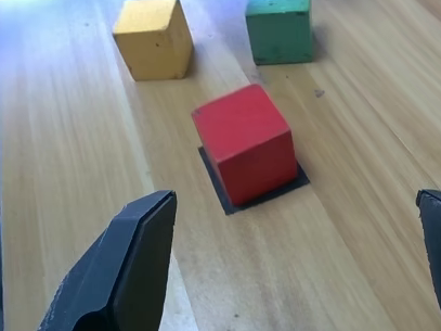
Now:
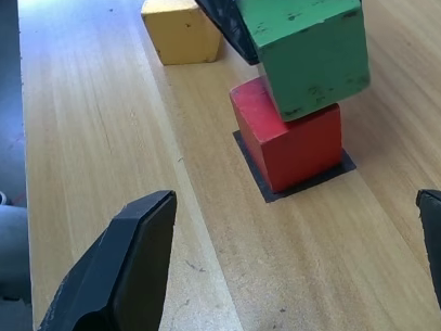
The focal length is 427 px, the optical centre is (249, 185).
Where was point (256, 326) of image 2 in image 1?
[211, 330]
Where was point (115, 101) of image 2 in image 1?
[87, 115]
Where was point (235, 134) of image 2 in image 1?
[200, 149]
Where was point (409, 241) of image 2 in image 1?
[353, 252]
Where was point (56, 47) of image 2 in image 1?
[32, 60]
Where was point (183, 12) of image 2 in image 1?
[152, 33]
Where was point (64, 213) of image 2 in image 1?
[36, 223]
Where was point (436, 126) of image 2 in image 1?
[384, 144]
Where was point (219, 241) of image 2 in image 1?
[181, 251]
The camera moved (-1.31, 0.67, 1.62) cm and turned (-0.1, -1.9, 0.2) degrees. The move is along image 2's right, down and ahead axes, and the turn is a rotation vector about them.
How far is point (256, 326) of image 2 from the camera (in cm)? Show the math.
In image 1: (211, 330)
Lens distortion: small
Corrected for the turn = (211, 330) rotated by (0.1, 1.9, -0.2) degrees = (226, 329)
Parallax in x = 226 − 256 = -30 px
Pixels from centre = 226 − 249 = -23 px
Depth = (focal length × move right − pixels from centre × move ahead) / parallax = (427 × (-1.31) − (-23) × 1.62) / (-30) = (-559.37 − (-37.26)) / (-30) = -522.11 / (-30) = 17.4 cm
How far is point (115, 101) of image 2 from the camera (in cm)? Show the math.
In image 1: (87, 115)
Lens distortion: small
Corrected for the turn = (87, 115) rotated by (0.1, 1.9, -0.2) degrees = (103, 116)
Parallax in y = 116 − 101 = 15 px
Pixels from centre = 116 − 185 = -69 px
Depth = (focal length × move down − pixels from centre × move ahead) / parallax = (427 × 0.67 − (-69) × 1.62) / 15 = (286.09 − (-111.78)) / 15 = 397.87 / 15 = 26.5 cm
